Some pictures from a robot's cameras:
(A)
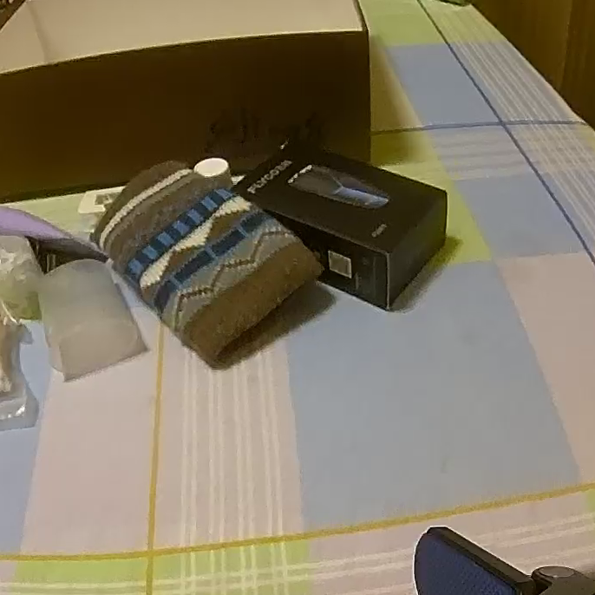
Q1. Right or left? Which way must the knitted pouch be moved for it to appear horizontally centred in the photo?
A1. Right.

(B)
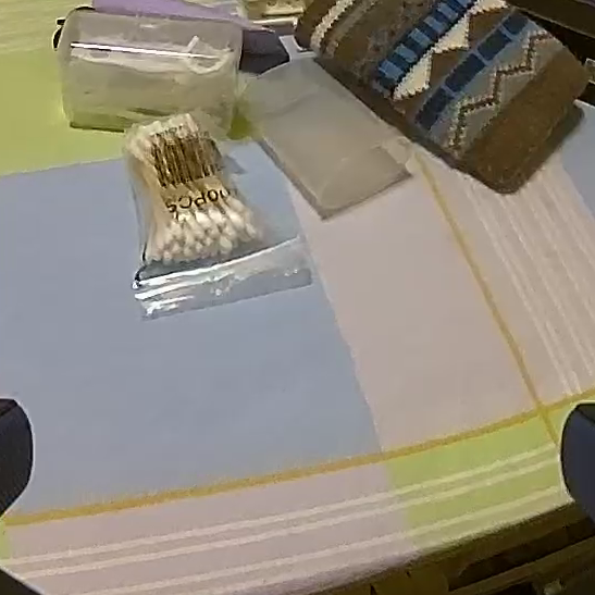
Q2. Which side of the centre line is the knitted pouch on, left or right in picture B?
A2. Right.

